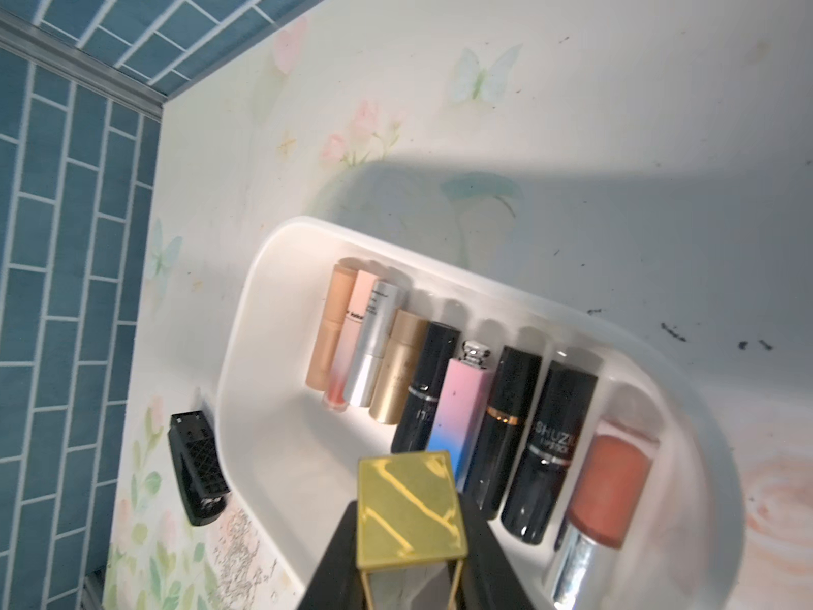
Query: Left or right: which direction should I push the black lipstick near (553, 449) to close its gap with the photo's centre line?
A: left
B: right
Result: A
Query: Which side of the black lipstick near (553, 449), left or right in the image, would need padding to protect it from a sideways knock against the pink tube near (354, 320)?
A: left
B: right
Result: A
Query: Suppose a laser rangefinder on the camera measures both. Which reflection returns sooner, the black lipstick near (553, 449) or the pink tube near (354, 320)?
A: the pink tube
B: the black lipstick
Result: B
Query: In image coordinates where y increases downward, which object has the smaller y value: the pink tube near (354, 320) or the black lipstick near (553, 449)?
A: the pink tube
B: the black lipstick
Result: A
